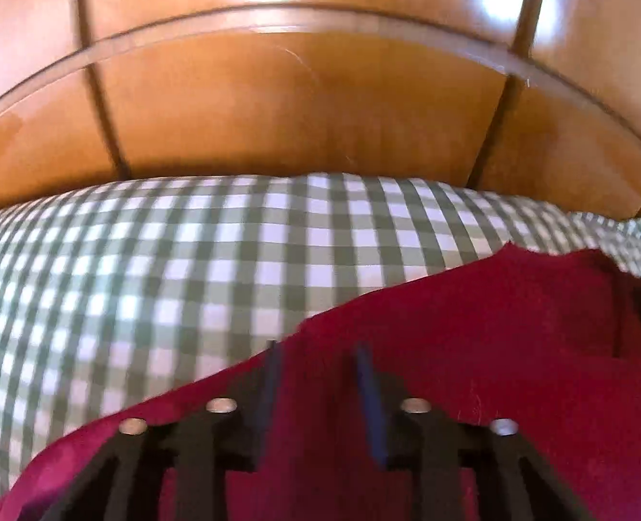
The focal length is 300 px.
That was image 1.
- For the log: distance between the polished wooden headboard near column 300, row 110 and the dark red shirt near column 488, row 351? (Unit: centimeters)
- I'd say 24.4 centimetres.
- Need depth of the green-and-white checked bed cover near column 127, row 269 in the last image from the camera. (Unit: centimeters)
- Roughly 15.7 centimetres from the viewpoint.
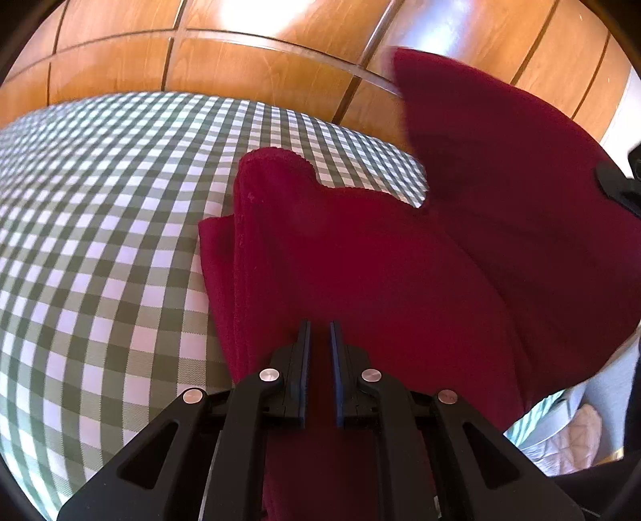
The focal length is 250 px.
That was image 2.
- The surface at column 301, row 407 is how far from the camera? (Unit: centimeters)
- Looks like 6.6 centimetres.
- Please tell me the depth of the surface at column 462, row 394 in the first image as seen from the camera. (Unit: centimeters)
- That's 13.0 centimetres.
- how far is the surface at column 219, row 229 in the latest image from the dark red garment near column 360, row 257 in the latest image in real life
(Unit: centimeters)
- ~9.8 centimetres
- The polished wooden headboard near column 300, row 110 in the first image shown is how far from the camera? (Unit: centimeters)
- It's about 24.8 centimetres away.
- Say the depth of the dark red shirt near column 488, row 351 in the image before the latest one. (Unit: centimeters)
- 14.5 centimetres or so.
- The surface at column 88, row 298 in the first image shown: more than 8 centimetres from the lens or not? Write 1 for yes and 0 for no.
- 1
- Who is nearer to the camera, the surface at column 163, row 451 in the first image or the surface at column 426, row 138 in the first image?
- The closer one is the surface at column 163, row 451 in the first image.
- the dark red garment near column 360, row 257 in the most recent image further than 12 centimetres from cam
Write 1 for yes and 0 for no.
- 1
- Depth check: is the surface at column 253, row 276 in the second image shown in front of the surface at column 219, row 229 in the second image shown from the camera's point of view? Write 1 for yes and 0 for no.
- 1
